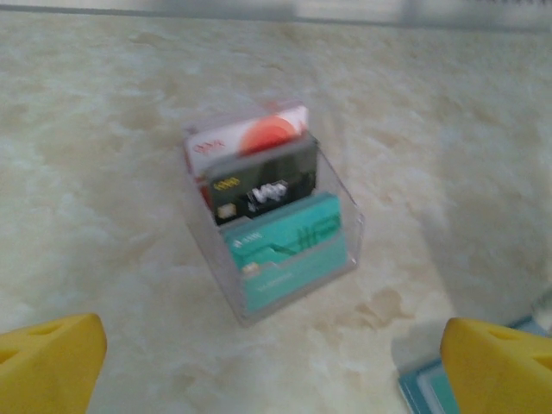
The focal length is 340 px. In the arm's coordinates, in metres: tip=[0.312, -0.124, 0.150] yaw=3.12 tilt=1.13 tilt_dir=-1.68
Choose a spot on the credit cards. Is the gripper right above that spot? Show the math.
Credit cards: at (263, 185)
Going straight down, the gripper lands at: (232, 407)
Offset right in the picture ≈ 0.007 m
Offset up in the picture ≈ 0.128 m
Picture right, in the arm's axes = (cos(yaw), sin(yaw)) = (cos(3.12), sin(3.12)) = (-1.000, 0.022)
Picture up, in the arm's axes = (-sin(yaw), cos(yaw)) = (-0.022, -1.000)
Move = offset right · picture right + offset up · picture up = 0.007 · (-1.000, 0.022) + 0.128 · (-0.022, -1.000) = (-0.010, -0.128) m
New position = tip + move = (0.312, -0.124) + (-0.010, -0.128) = (0.302, -0.252) m
Length of the move = √((-0.010)² + (-0.128)²) = 0.128 m
Lined up (within 0.02 m)? 0.128 ≥ 0.02, so no
